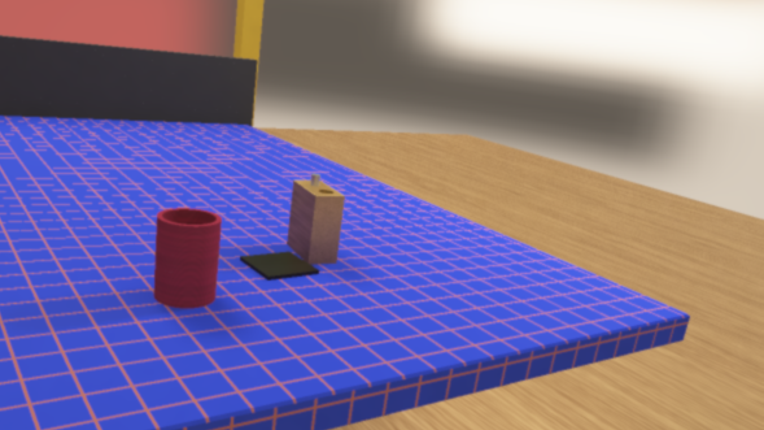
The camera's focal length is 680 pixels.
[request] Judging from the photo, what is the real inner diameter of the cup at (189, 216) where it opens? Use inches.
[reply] 1.7 inches
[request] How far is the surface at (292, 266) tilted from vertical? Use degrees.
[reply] 89°
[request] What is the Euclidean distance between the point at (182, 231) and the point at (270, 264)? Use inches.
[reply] 5.6 inches
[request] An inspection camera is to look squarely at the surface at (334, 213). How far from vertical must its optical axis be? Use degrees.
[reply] 90°
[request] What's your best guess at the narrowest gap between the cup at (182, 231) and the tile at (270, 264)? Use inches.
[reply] 2.4 inches
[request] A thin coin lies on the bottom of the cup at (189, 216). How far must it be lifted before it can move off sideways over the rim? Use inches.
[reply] 2.5 inches
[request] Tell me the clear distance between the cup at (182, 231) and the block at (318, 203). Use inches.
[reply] 4.9 inches
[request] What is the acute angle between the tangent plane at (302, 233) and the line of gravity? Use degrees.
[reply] 0°
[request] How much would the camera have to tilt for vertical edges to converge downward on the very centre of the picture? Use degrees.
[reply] 75°
